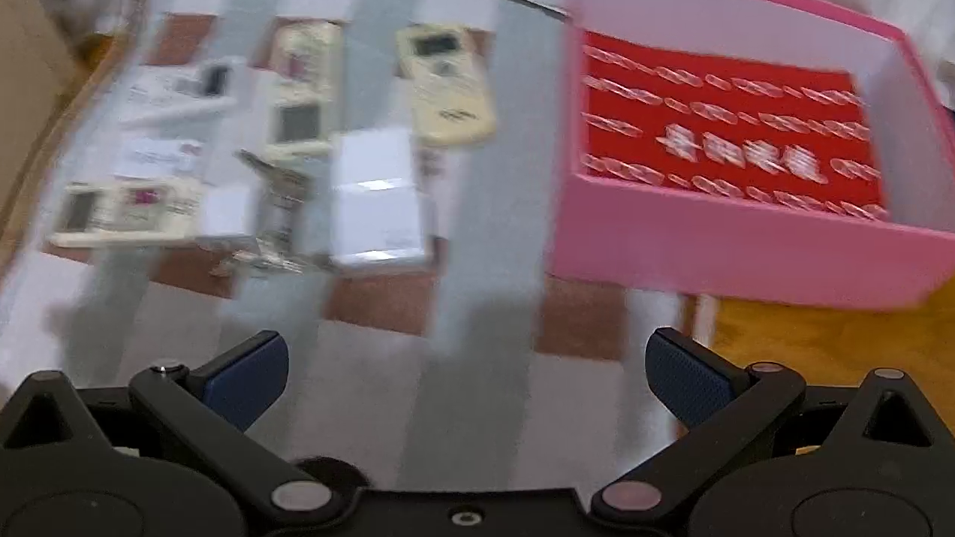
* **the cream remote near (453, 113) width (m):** 0.06
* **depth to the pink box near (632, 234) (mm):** 290
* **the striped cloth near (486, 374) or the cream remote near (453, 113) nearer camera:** striped cloth
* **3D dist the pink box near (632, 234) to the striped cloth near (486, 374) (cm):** 12
